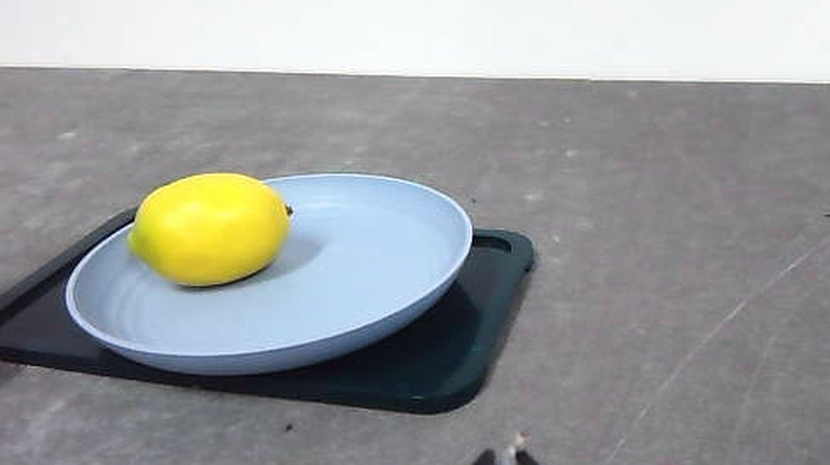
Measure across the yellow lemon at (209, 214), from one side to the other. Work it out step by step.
Actual size ≈ 5.8 cm
Opposite edges: (209, 174), (209, 285)
Size in pixels = 285 - 174 = 111 px
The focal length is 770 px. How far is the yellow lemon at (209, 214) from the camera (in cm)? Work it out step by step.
Distance from the camera = focal length × actual size / size in pixels = 770 × 5.8 / 111 = 40.2 cm
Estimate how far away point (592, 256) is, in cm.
44.7
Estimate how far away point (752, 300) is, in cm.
40.0
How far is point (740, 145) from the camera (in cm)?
58.5
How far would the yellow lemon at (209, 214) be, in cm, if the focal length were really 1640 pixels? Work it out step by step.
Distance from the camera = focal length × actual size / size in pixels = 1640 × 5.8 / 111 = 85.7 cm
